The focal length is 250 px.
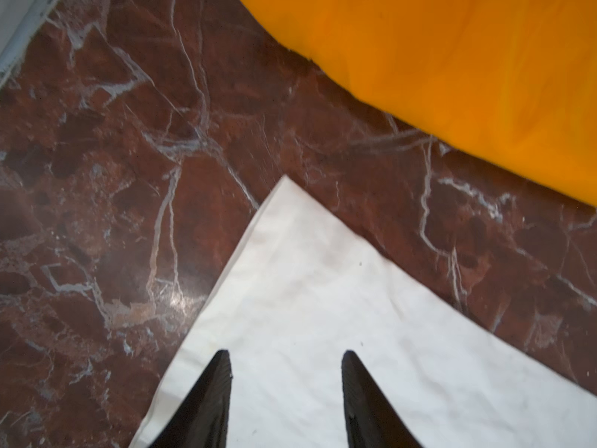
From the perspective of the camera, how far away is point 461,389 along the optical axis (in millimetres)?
197

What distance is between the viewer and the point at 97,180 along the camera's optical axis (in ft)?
0.50

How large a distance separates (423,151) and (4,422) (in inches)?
13.29

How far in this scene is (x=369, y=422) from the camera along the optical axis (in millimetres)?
64

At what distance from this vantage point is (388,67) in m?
0.14

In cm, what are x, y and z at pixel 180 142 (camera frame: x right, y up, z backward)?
(-7.5, 4.8, -15.6)

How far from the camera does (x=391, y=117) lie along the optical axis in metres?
0.17

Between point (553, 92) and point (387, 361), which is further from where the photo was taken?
point (387, 361)

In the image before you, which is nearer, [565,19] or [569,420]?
[565,19]

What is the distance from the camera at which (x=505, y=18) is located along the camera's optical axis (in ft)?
0.38

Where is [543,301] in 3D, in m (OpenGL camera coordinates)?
(0.183, -0.054, -0.195)

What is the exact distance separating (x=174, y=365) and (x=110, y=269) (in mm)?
75

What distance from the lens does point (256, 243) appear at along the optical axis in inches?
6.64

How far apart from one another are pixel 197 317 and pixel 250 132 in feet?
0.40

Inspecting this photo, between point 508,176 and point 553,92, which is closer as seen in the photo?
point 553,92

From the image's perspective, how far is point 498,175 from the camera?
179 mm

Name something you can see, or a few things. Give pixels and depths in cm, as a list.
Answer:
- trousers [475, 77]: 12.8 cm
- shirt [319, 329]: 18.0 cm

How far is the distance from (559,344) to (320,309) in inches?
7.44
